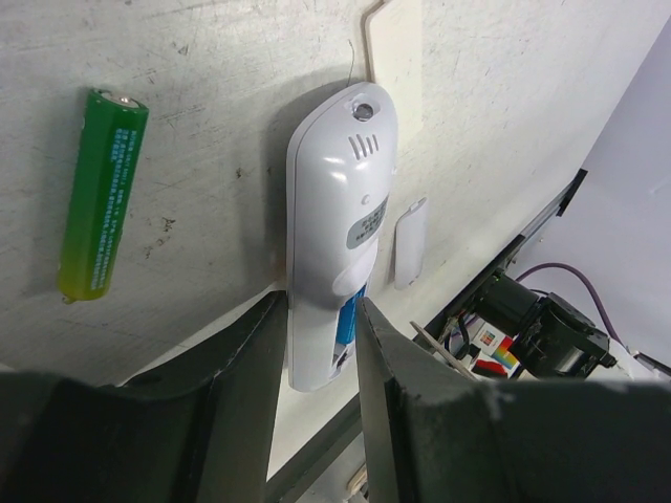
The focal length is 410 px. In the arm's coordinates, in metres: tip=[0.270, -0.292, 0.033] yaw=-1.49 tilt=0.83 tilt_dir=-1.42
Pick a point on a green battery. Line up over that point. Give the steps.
Green battery: at (115, 119)
Spot straight below the gripper: (318, 303)
Offset right in the image ≈ -0.038 m
Offset up in the image ≈ 0.084 m
Image right, in the arm's axes = (cos(yaw), sin(yaw)) = (cos(-1.49), sin(-1.49)) = (0.081, -0.997)
Image up, in the arm's axes = (-sin(yaw), cos(yaw)) = (0.997, 0.081)
Move = offset right × image right + offset up × image up = -0.038 × (0.081, -0.997) + 0.084 × (0.997, 0.081) = (0.081, 0.045) m
Target = tip + move = (0.270, -0.292) + (0.081, 0.045) = (0.351, -0.247) m
Length of the move = √(0.081² + 0.045²) = 0.093 m
Lined up before the move (within 0.02 m)? 0.093 ≥ 0.02, so no
